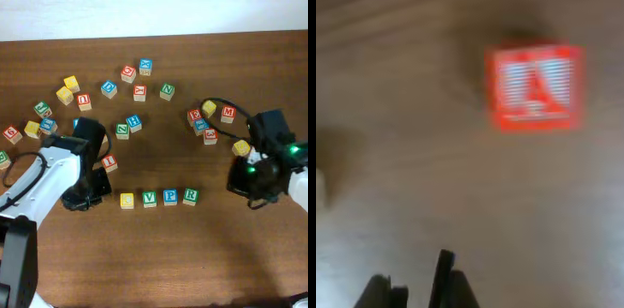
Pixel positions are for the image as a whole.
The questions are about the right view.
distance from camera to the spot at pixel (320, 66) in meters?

0.170

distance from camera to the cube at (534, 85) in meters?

0.138

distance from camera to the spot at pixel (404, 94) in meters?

0.173

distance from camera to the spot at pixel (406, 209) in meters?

0.194

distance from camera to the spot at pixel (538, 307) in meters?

0.208

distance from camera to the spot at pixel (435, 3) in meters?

0.159

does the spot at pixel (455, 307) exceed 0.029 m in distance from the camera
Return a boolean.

true

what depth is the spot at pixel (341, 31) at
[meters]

0.164

